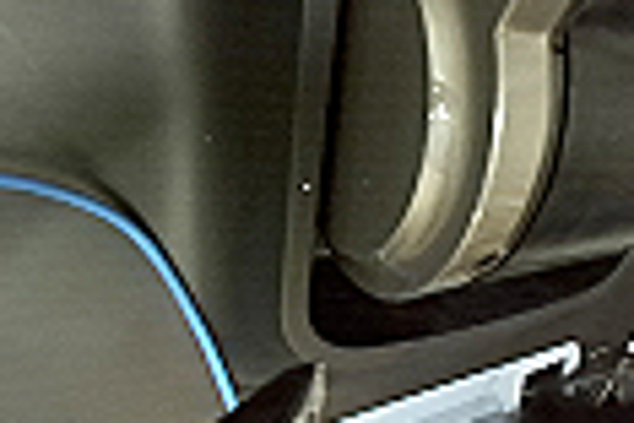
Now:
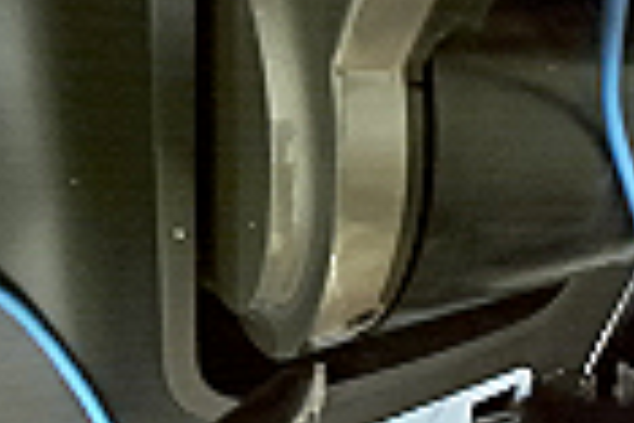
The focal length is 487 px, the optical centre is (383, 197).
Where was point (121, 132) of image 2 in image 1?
[259, 95]
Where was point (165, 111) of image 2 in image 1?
[309, 74]
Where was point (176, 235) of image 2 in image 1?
[304, 188]
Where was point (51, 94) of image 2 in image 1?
[198, 59]
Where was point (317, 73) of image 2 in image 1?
[477, 37]
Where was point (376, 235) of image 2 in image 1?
[515, 182]
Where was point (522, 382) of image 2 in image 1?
[572, 355]
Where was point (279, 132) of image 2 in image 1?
[437, 89]
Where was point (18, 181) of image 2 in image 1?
[164, 137]
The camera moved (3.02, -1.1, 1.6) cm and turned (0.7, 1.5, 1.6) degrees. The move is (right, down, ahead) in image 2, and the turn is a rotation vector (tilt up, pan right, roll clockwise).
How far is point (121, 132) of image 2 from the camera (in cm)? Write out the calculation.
Same point in image 1: (259, 95)
Lens distortion: small
Corrected for the turn = (259, 95) rotated by (-0.7, -1.5, -1.6) degrees = (243, 104)
Shift in x = 243 - 121 = 122 px
Pixels from centre = 243 - 383 = -140 px
Depth = (focal length * move right - pixels from centre * move ahead) / shift = (487 * 3.02 - (-140) * 1.6) / 122 = (1470.74 - (-224)) / 122 = 1694.74 / 122 = 13.9 cm
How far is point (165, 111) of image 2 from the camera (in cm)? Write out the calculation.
Same point in image 1: (309, 74)
Lens distortion: small
Corrected for the turn = (309, 74) rotated by (-0.7, -1.5, -1.6) degrees = (293, 82)
Shift in x = 293 - 165 = 128 px
Pixels from centre = 293 - 383 = -90 px
Depth = (focal length * move right - pixels from centre * move ahead) / shift = (487 * 3.02 - (-90) * 1.6) / 128 = (1470.74 - (-144)) / 128 = 1614.74 / 128 = 12.6 cm
